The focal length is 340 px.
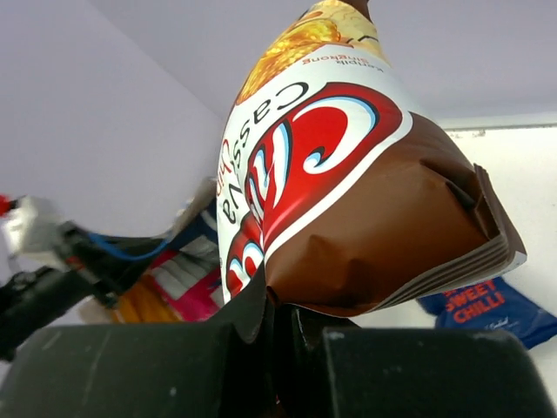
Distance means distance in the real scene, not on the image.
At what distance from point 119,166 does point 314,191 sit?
836mm

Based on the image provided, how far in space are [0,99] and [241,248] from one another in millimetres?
749

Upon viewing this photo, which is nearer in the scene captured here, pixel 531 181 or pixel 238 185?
pixel 238 185

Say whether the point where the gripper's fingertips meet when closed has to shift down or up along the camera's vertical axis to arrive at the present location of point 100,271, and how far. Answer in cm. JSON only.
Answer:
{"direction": "down", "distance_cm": 4.6}

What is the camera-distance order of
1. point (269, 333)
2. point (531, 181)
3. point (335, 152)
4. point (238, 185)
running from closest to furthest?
point (269, 333) → point (335, 152) → point (238, 185) → point (531, 181)

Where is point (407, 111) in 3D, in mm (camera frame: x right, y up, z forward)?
(39, 32, 108)

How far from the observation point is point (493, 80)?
50.8 centimetres

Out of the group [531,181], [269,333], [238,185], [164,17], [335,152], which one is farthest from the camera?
[164,17]

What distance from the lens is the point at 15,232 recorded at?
30.2 centimetres

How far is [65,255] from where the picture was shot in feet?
1.13

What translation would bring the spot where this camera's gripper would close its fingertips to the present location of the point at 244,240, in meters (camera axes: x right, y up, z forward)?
(-0.017, 0.006, 0.006)

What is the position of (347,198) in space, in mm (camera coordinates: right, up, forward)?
(16, 4, 90)

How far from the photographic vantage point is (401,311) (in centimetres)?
48.8

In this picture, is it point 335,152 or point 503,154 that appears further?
point 503,154

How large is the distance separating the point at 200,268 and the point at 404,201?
483 millimetres

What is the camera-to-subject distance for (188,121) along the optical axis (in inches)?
36.70

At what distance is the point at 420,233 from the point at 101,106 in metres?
0.86

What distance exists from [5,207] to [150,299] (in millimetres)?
243

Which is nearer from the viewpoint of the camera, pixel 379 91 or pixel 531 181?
pixel 379 91

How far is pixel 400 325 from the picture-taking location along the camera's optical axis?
0.111ft

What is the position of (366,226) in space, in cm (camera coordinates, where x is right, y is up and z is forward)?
(2.0, -0.3, 8.5)

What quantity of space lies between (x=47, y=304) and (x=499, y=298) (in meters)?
0.49

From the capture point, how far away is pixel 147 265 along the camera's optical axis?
0.42 m

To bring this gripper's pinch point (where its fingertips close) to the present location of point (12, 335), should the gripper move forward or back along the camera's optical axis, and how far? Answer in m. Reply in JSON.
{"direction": "forward", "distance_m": 0.198}

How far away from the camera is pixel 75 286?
0.37m

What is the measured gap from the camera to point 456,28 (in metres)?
0.46

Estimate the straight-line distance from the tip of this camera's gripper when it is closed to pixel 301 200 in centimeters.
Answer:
5.7
